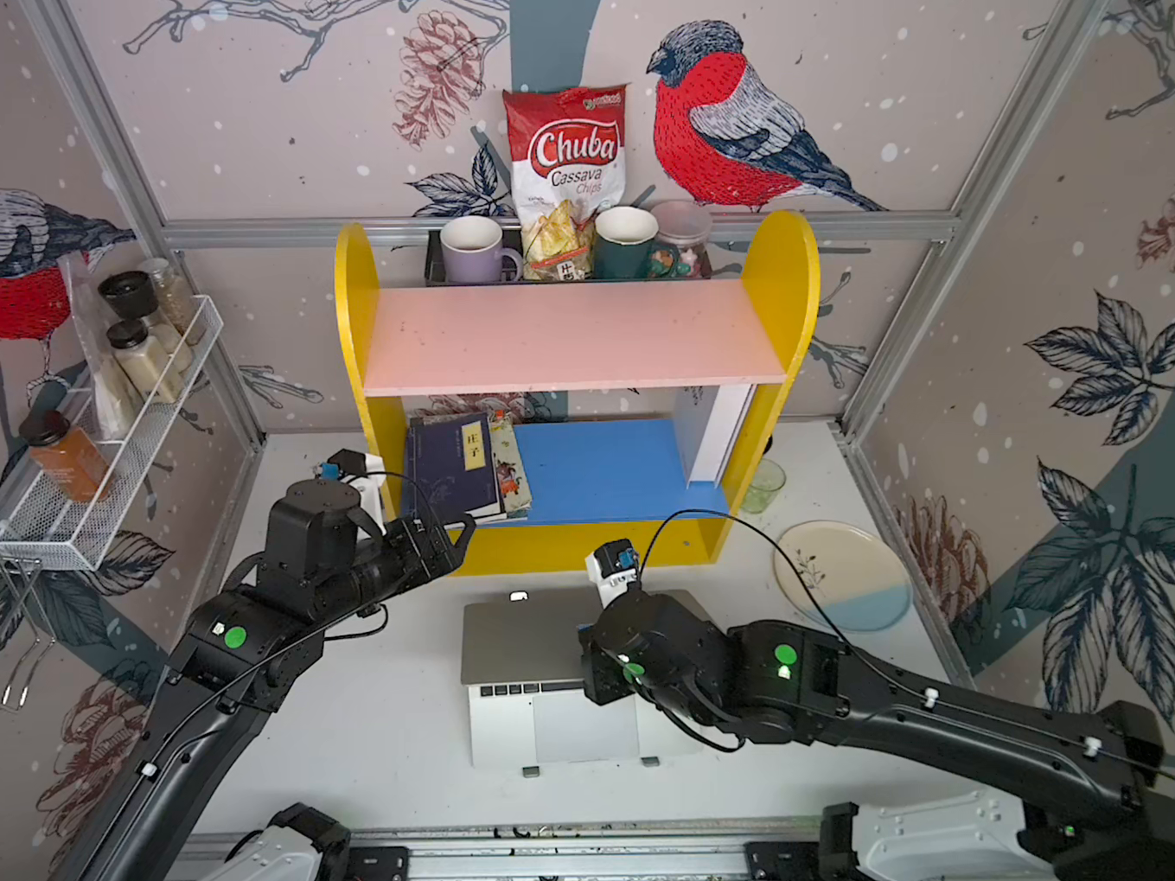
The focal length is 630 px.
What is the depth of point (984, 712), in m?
0.430
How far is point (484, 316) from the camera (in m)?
0.806
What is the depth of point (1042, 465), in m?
0.828
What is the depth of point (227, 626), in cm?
44.5
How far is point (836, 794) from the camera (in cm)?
83.3
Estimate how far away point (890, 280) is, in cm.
105.1
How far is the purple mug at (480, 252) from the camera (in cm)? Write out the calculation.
Edge pixels: (480, 218), (480, 285)
Physical span ≈ 9.4 cm
Span in pixels = 285 - 218 = 67 px
Depth = focal length * physical span / span in pixels = 630 * 9.4 / 67 = 88.4 cm
